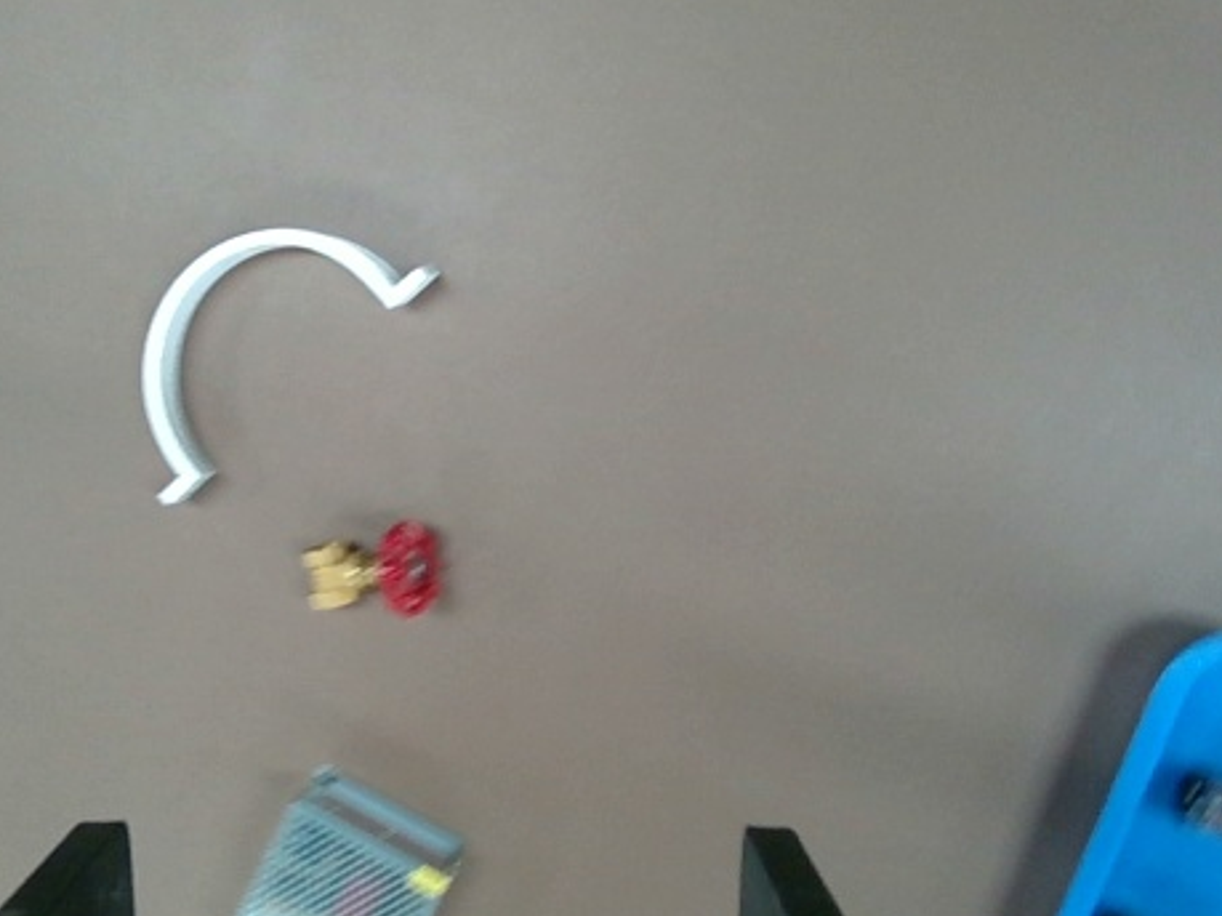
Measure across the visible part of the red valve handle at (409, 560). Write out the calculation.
True size ≈ 5.1 cm
Opposite edges: (409, 523), (409, 616)
Apparent size = 616 - 523 = 93 px
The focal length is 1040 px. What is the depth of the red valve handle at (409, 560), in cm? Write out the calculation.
Distance from the camera = focal length * true size / apparent size = 1040 * 5.1 / 93 = 57.0 cm
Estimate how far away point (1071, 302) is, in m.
0.521
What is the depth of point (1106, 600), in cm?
53.9
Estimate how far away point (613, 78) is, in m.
0.539
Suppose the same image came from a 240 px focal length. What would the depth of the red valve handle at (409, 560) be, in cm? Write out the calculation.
Distance from the camera = focal length * true size / apparent size = 240 * 5.1 / 93 = 13.2 cm
